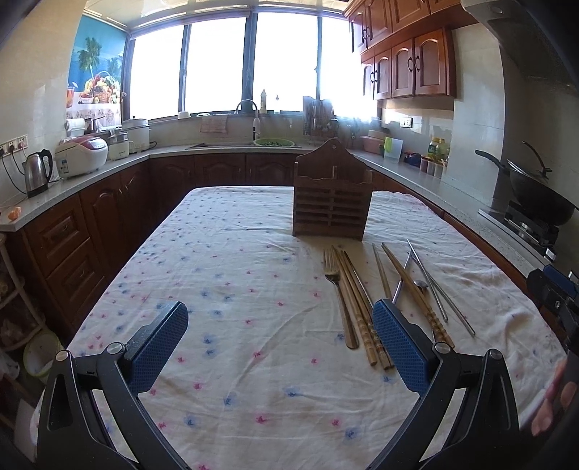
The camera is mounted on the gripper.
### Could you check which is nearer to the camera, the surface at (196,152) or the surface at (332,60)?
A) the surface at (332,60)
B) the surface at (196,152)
B)

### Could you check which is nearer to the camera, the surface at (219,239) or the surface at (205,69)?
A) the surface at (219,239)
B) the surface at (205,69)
A)

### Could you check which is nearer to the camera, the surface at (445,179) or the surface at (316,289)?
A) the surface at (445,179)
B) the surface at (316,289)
B)

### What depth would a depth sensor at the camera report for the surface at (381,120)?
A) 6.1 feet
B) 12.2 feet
A)

